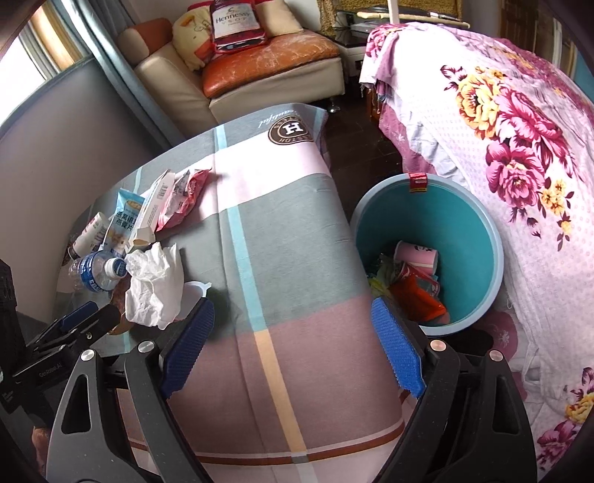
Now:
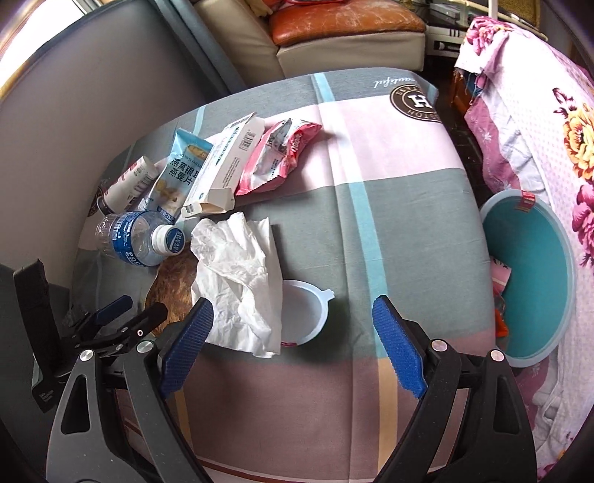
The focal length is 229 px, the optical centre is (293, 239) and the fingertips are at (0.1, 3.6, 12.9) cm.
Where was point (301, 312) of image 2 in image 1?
[195, 302]
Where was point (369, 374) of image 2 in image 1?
[250, 346]
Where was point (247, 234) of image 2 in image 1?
[160, 255]
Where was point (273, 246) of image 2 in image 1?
[179, 262]
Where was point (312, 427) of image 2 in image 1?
[219, 398]
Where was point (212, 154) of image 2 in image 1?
[143, 205]
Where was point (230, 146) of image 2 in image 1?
[151, 197]
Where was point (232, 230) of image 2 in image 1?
[152, 254]
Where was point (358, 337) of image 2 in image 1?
[237, 316]
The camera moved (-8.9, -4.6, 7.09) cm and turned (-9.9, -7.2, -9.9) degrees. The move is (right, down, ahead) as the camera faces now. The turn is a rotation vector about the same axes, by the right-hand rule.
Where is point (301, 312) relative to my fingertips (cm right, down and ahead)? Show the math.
Match in image 1: (195, 302)
Lens distortion: too large to triangulate
Estimated depth: about 17.1 cm
Right of the camera = (x - centre x) * depth / focal length = (301 - 293) * 17.1 / 229 = 0.6 cm
Down from the camera = (y - centre y) * depth / focal length = (312 - 239) * 17.1 / 229 = 5.5 cm
From the fingertips = (right, down, depth) - fingertips = (0.6, 5.5, 17.1) - (0.1, 3.6, 12.9) = (0.5, 1.9, 4.2) cm
Would closing now pinch that exact spot? no
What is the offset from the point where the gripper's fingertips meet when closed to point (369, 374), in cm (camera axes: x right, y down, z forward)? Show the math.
Match in image 1: (250, 346)
Lens distortion: too large to triangulate
Estimated depth: about 15.0 cm
Right of the camera: about 6.0 cm
Down from the camera: about 10.6 cm
From the fingertips = (right, down, depth) - fingertips = (6.0, 10.6, 15.0) - (0.1, 3.6, 12.9) = (5.9, 7.0, 2.1) cm
Would closing now pinch that exact spot? no
